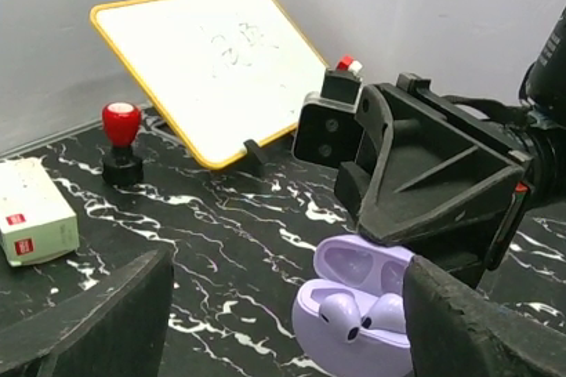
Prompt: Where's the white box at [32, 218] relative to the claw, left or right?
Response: left

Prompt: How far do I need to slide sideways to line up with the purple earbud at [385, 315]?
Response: right by 3.4 centimetres

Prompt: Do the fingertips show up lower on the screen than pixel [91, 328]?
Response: no

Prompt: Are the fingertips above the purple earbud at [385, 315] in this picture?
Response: yes

